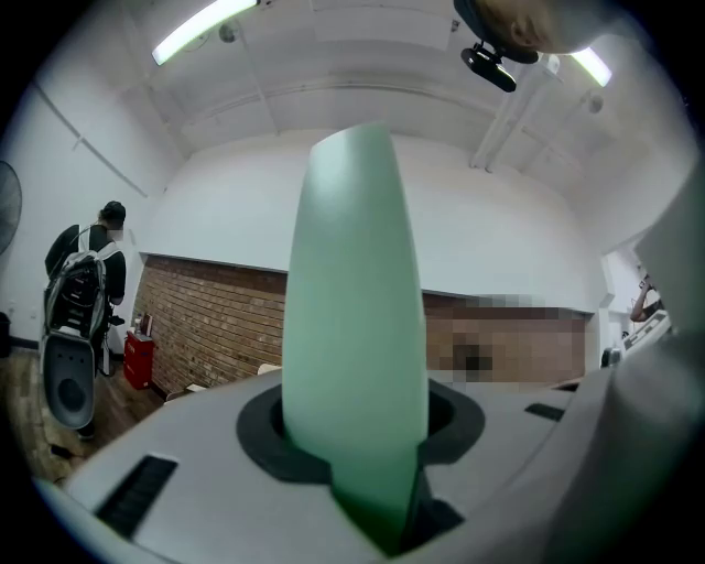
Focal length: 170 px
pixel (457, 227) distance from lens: 42.1 inches
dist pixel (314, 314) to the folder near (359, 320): 0.7 inches
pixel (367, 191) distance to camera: 2.9 inches
